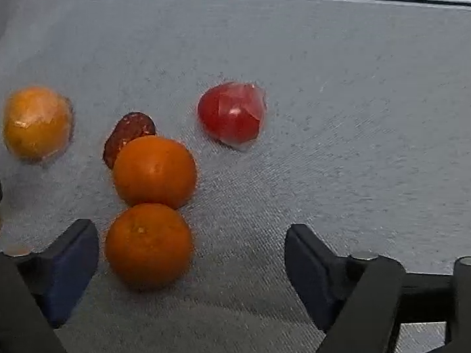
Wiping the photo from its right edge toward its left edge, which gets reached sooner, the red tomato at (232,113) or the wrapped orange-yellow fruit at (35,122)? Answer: the red tomato
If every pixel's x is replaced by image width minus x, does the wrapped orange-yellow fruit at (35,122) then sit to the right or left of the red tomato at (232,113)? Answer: right
